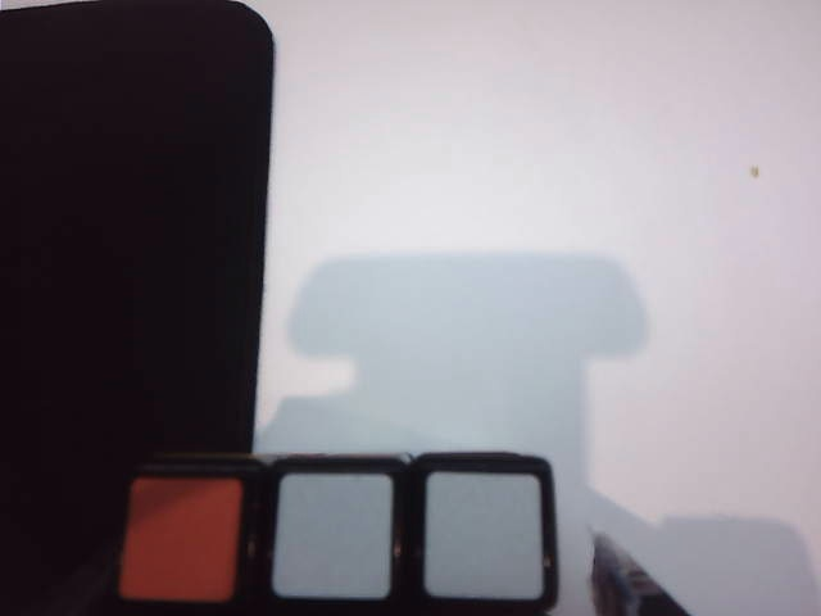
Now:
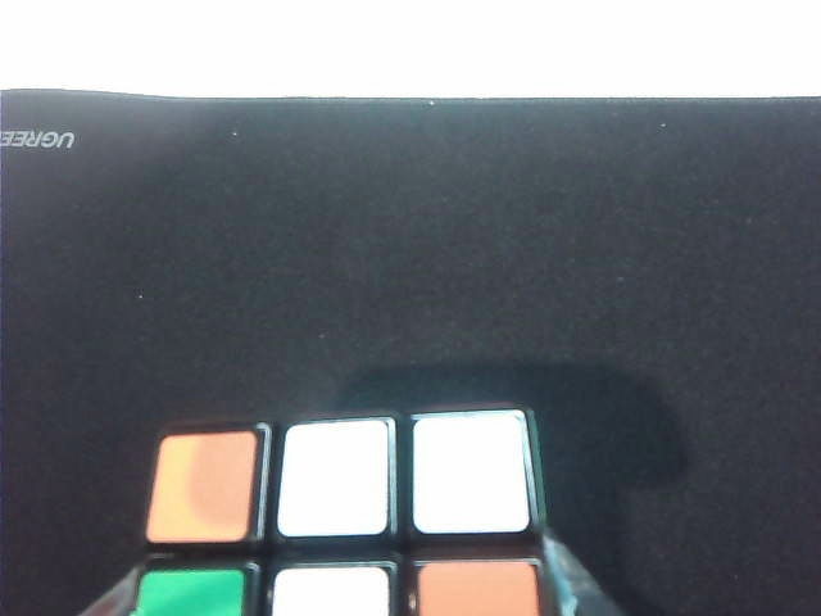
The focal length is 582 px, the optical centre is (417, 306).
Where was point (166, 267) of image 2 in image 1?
out of view
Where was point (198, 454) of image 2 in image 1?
moved
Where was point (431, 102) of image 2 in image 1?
out of view
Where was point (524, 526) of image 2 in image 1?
moved
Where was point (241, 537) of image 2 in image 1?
moved
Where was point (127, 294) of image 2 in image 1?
out of view
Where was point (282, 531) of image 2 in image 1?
moved
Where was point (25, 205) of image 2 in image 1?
out of view
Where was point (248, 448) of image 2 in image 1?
moved
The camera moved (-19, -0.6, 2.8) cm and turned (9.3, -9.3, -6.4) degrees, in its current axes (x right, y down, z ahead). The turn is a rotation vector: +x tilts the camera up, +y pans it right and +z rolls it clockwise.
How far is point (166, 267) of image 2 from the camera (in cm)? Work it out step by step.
In image 1: out of view, so can't triangulate
Depth ~ 17.7 cm
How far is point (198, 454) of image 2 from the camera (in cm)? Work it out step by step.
In image 1: it moved, so can't triangulate
Depth ~ 9.1 cm
